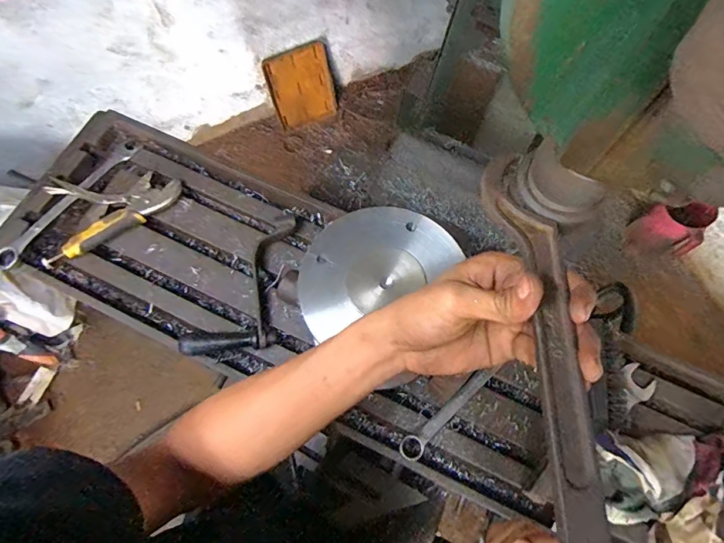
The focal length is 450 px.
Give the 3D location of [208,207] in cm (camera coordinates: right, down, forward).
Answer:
(-21.6, -9.0, 62.7)

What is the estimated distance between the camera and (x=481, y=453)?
1.760 feet

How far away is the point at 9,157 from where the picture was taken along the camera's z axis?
1382 mm

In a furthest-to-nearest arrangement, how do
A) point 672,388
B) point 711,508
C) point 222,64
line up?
point 222,64 → point 672,388 → point 711,508

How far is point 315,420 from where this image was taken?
348 millimetres

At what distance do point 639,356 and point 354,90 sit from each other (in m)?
1.56

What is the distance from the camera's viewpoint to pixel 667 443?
0.52 m

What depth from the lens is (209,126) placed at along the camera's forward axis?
5.474 feet

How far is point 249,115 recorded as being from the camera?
5.611 ft

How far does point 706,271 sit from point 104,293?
1.80 meters

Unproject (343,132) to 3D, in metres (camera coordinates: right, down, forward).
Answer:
(-0.077, -0.575, 1.846)

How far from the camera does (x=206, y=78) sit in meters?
1.51

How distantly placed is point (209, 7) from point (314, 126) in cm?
59.5

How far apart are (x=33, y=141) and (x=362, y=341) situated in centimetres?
154.0

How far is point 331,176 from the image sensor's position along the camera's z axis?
93.3cm

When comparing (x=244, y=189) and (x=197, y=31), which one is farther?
(x=197, y=31)

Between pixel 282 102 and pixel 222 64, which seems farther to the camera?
pixel 282 102

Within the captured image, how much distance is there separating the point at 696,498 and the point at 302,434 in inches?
17.88

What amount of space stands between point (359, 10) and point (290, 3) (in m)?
0.27

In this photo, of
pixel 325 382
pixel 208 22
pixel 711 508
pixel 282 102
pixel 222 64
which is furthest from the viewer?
pixel 282 102

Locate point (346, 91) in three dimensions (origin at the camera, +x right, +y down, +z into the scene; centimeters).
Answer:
(-6.3, -73.1, 181.0)

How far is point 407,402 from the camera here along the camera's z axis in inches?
21.60

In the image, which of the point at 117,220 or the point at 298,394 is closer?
the point at 298,394
